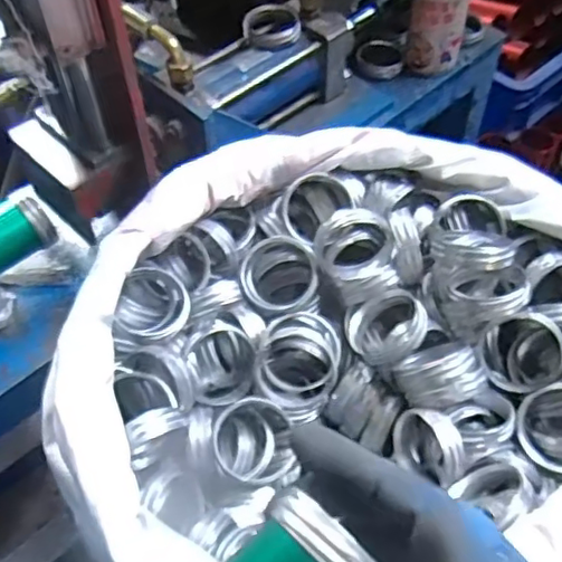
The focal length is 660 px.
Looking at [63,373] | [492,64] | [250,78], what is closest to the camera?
[63,373]

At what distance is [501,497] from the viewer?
41.3 centimetres

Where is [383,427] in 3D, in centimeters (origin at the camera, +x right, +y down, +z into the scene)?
(7.5, 10.8, 48.0)

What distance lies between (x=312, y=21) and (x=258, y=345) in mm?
399

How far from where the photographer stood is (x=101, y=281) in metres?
0.452

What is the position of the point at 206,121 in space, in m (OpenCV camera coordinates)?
(-0.068, -0.143, 0.608)

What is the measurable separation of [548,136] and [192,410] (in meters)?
0.733

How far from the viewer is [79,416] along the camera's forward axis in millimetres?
396

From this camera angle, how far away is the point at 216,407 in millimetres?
464

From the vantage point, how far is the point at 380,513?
301 millimetres

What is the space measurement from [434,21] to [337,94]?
0.133m

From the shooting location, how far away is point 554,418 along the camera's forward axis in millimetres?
455

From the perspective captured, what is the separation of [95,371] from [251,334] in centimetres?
12.5

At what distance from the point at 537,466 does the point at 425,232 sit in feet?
0.628

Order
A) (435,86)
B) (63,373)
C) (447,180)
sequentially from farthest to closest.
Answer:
(435,86) > (447,180) > (63,373)

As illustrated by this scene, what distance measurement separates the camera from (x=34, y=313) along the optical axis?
0.605 metres

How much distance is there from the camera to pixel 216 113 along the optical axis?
0.613 m

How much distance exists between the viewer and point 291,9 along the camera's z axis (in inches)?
28.17

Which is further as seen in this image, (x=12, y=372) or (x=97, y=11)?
(x=12, y=372)

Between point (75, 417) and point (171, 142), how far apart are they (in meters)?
0.328

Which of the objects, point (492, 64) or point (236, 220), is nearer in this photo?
point (236, 220)

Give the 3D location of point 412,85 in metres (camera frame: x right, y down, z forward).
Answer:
(0.157, -0.231, 0.804)

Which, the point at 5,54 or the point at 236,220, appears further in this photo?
the point at 236,220
